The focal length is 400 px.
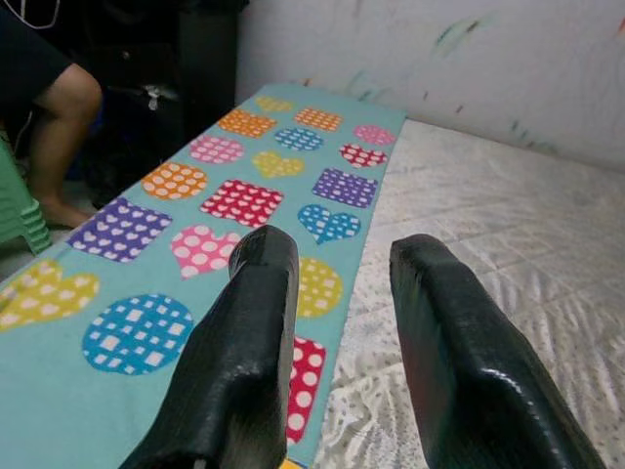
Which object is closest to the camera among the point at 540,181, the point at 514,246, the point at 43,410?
the point at 43,410

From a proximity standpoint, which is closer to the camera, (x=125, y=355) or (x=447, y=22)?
(x=125, y=355)

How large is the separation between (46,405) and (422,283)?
19.19 inches

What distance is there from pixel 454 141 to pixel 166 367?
1.04m

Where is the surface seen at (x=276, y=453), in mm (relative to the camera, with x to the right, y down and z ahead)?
(-7, 41, 74)

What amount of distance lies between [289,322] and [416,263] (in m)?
0.03

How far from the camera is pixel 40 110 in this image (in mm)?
944

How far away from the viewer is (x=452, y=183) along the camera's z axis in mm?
985

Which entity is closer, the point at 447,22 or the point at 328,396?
the point at 328,396

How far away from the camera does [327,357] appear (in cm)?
52.1

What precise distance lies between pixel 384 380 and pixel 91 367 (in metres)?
0.35

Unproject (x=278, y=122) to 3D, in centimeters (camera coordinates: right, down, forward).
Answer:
(-9.3, -29.0, 108.2)

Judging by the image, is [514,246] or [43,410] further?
[514,246]

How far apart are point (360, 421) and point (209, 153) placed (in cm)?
65.2

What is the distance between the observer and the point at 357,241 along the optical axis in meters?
0.73

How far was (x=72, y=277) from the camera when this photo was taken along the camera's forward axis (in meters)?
0.56

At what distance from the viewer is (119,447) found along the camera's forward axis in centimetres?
39.6

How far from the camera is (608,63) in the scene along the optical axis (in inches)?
43.93

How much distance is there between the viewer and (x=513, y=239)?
32.28 inches

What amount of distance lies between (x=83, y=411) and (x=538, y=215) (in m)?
0.94

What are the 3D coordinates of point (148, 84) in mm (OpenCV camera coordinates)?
(-461, -408, 1121)

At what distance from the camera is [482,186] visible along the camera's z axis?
1.00 metres

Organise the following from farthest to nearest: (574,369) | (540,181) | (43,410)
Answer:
(540,181)
(574,369)
(43,410)
